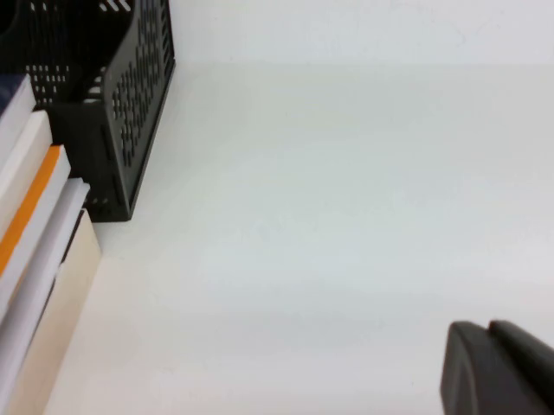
between the surface at (x=232, y=311) and the surface at (x=207, y=40) which is further from camera
Tell me briefly. It's the surface at (x=207, y=40).
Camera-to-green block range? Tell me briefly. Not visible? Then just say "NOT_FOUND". NOT_FOUND
Distance between the surface at (x=32, y=385) and the orange-edged book located at (x=30, y=212) please
Tell me briefly. Not visible? Then just say "NOT_FOUND". Best guess: 85 millimetres.
